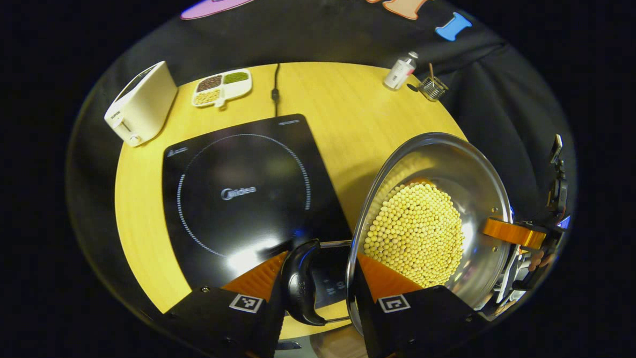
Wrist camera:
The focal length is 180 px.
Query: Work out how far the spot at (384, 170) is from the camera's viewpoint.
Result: Maybe 115 mm.
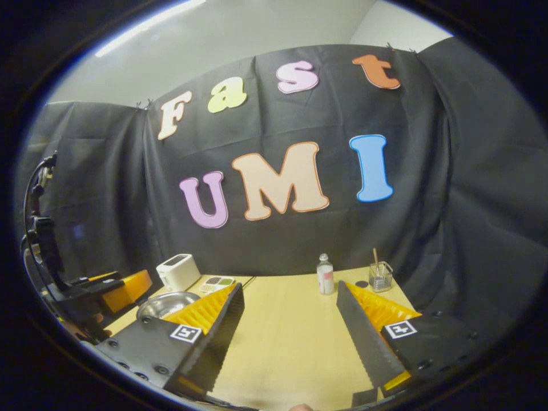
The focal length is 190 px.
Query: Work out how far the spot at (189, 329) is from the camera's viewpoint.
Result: Maybe 64 mm.
